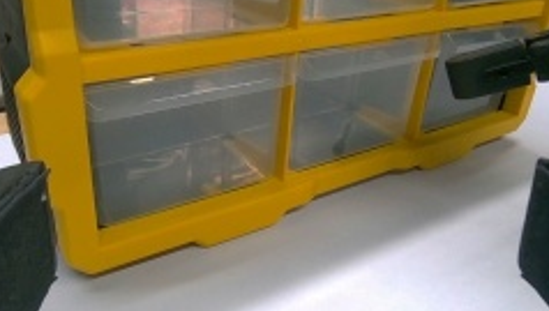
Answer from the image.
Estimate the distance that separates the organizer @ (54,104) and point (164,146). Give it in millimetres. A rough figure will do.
Around 71 mm.
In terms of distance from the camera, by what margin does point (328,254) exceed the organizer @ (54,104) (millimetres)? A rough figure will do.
Around 96 mm.
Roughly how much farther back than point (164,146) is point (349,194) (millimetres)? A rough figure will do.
Around 94 mm.
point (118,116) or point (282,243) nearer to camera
Point (118,116).
